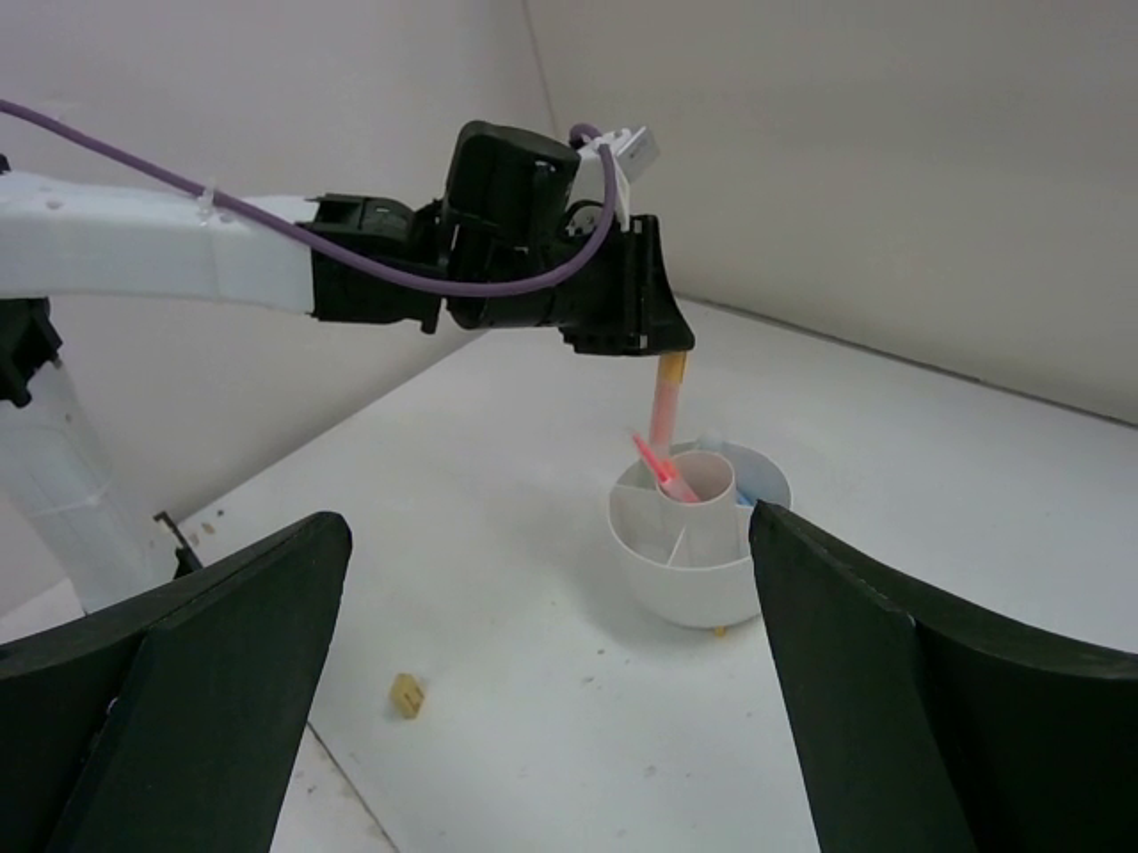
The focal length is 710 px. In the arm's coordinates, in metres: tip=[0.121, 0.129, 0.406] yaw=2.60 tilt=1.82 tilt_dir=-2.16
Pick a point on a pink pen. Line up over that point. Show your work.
Pink pen: at (673, 484)
Where the gripper would land: below the picture
Offset right in the picture ≈ 0.030 m
Offset up in the picture ≈ 0.311 m
Picture right, in the arm's axes = (cos(yaw), sin(yaw)) = (cos(2.60), sin(2.60)) = (-0.857, 0.516)
Picture up, in the arm's axes = (-sin(yaw), cos(yaw)) = (-0.516, -0.857)
Move = offset right · picture right + offset up · picture up = 0.030 · (-0.857, 0.516) + 0.311 · (-0.516, -0.857) = (-0.186, -0.251) m
New position = tip + move = (0.121, 0.129) + (-0.186, -0.251) = (-0.065, -0.122) m
Distance to move = √((-0.186)² + (-0.251)²) = 0.312 m
Lined up already (within 0.02 m)? 0.312 ≥ 0.02, so no
